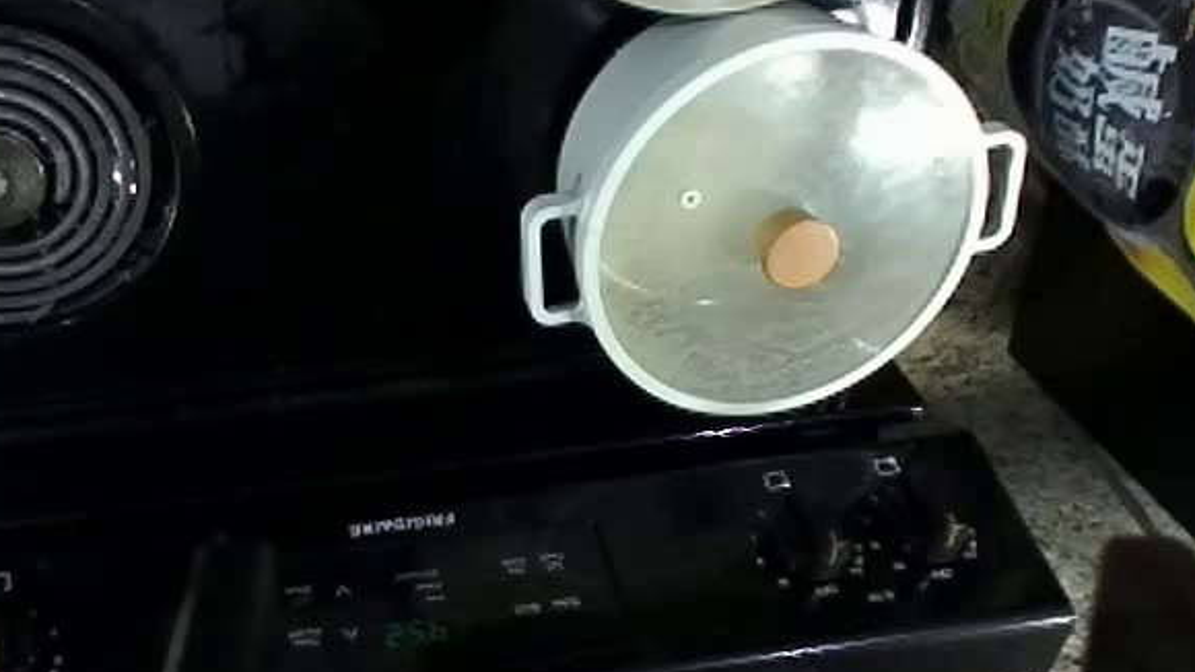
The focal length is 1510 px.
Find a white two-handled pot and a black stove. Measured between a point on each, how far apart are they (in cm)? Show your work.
White two-handled pot: at (788, 178), depth ≈ 86.3 cm
Black stove: at (128, 38), depth ≈ 83.0 cm
Gap across the image ≈ 37.7 cm
Depth gap = 86.3 - 83.0 = 3.3 cm
Straight-line distance = sqrt(gap across the image^2 + depth gap^2) = sqrt(37.7^2 + 3.3^2) = 37.8 cm
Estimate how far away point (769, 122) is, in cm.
84.4
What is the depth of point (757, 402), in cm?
88.4
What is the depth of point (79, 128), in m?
0.84
